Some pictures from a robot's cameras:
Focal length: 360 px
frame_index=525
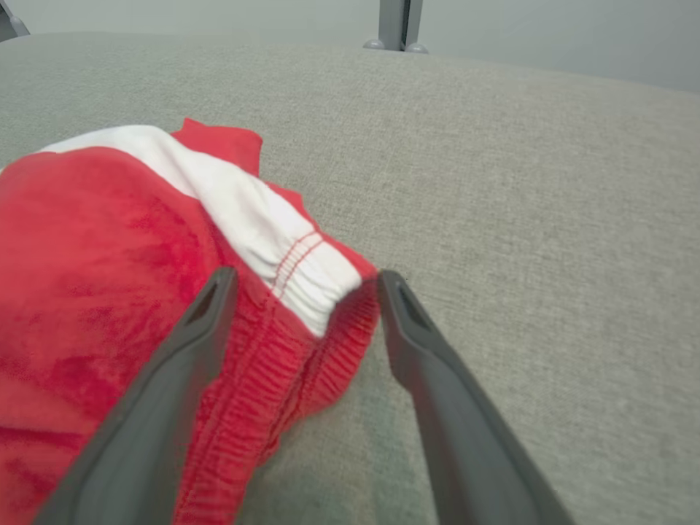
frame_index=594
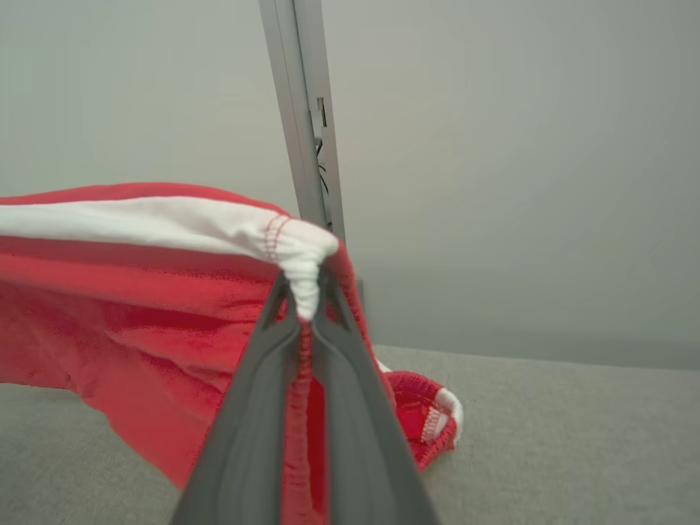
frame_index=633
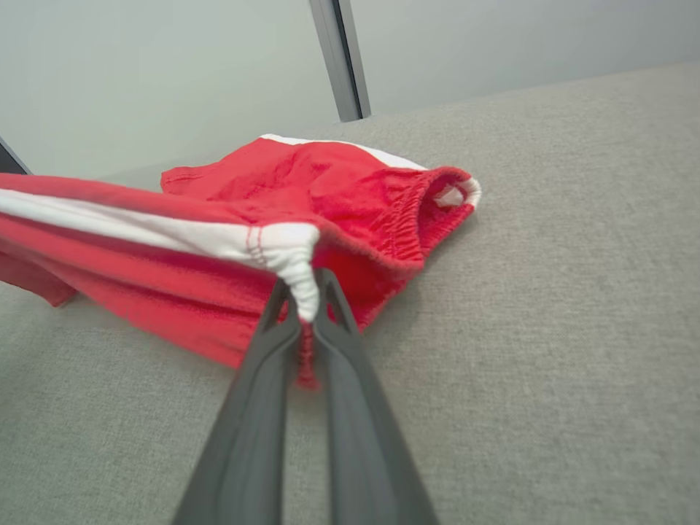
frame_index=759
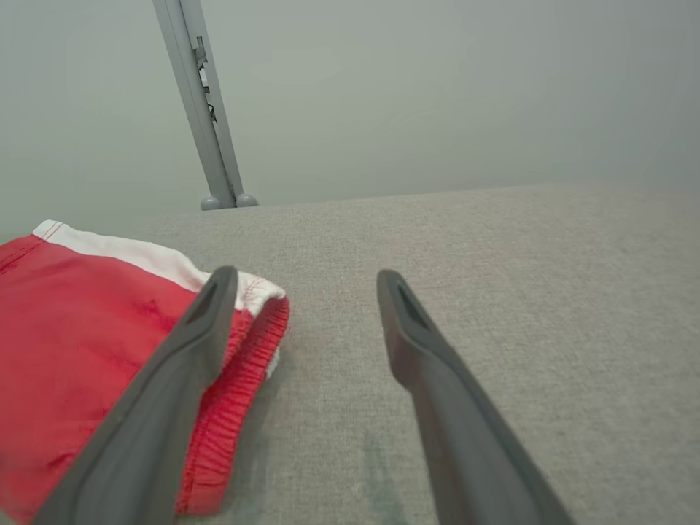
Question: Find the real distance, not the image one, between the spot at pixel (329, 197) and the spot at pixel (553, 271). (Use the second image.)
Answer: Roughly 301 mm in a straight line.

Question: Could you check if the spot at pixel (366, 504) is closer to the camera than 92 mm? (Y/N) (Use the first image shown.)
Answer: N.

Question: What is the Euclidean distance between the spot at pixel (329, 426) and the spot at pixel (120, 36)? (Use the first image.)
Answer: Best guess: 469 mm.

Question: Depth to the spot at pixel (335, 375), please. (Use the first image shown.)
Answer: It's about 123 mm away.

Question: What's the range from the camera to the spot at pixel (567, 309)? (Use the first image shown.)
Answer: It's roughly 152 mm from the lens.

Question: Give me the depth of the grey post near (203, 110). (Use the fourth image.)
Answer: Estimated at 551 mm.

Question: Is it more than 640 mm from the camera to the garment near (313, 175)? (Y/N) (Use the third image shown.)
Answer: N.

